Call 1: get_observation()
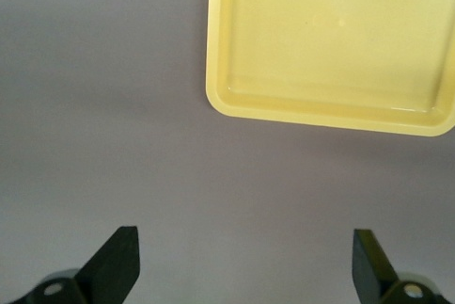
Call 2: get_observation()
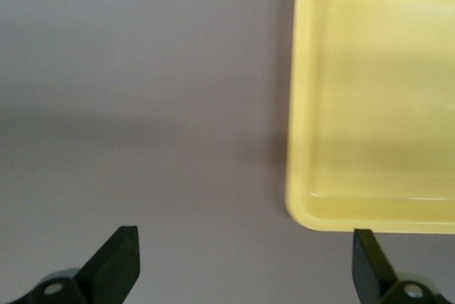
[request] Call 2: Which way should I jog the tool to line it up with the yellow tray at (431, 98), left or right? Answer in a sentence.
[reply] To center on the yellow tray at (431, 98), the arm must translate right.
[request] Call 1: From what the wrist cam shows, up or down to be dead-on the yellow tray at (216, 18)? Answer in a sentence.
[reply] To line up on the yellow tray at (216, 18), the camera view shows the gripper should go up.
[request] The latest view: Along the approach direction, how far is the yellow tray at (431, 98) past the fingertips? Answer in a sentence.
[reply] The axial distance from the jaws to the yellow tray at (431, 98) is 211 mm.
